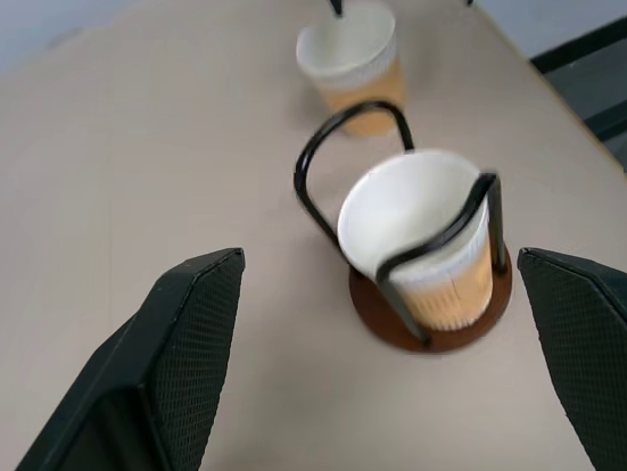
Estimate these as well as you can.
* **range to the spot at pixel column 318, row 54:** 32.1 cm
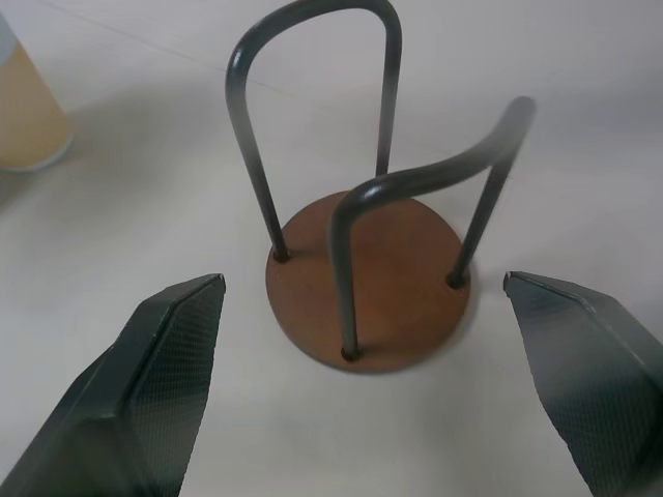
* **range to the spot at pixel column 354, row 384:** 18.6 cm
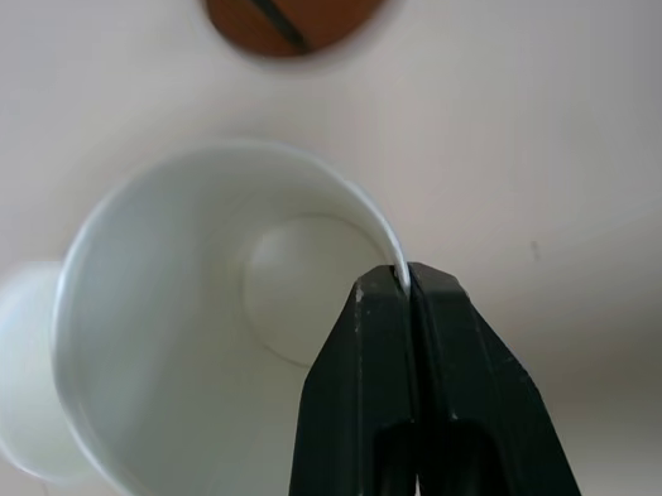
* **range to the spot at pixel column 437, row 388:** 6.1 cm
